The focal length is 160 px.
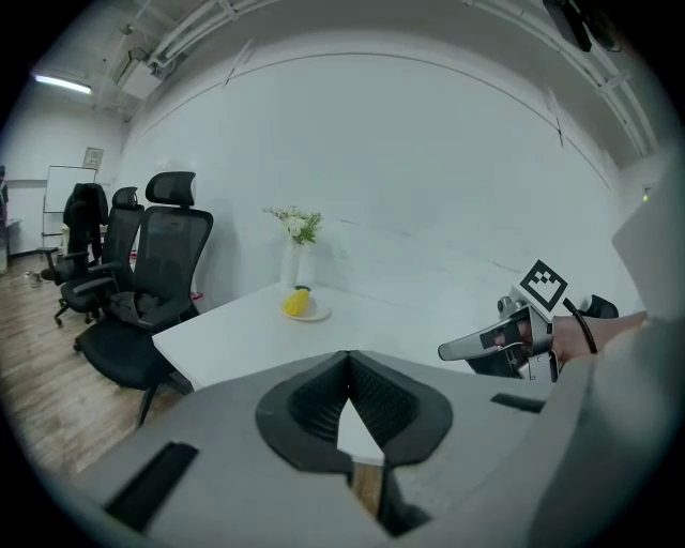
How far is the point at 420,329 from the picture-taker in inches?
20.99

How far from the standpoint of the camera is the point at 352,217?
71.2cm

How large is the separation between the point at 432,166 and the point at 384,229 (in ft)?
1.244

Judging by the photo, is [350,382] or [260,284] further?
[260,284]

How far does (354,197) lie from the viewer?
2.274 ft

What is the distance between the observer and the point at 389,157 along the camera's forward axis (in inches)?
24.91

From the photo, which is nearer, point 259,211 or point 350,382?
point 350,382

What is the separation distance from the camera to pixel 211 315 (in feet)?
1.118

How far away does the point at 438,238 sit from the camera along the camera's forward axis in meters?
0.658

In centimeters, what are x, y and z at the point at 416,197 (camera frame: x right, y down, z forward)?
(32.2, -34.1, 64.4)

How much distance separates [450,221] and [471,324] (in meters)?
0.529

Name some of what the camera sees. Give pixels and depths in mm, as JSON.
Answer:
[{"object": "corn", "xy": [295, 304], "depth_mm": 444}]

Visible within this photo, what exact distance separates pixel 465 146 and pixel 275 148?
97.5 cm

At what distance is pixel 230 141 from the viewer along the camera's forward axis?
29.55 inches

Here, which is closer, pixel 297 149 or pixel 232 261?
pixel 297 149

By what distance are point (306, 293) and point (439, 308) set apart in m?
0.620

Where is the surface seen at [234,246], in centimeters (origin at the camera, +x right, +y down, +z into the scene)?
(-65.7, -16.4, 85.7)

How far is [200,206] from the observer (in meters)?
0.867
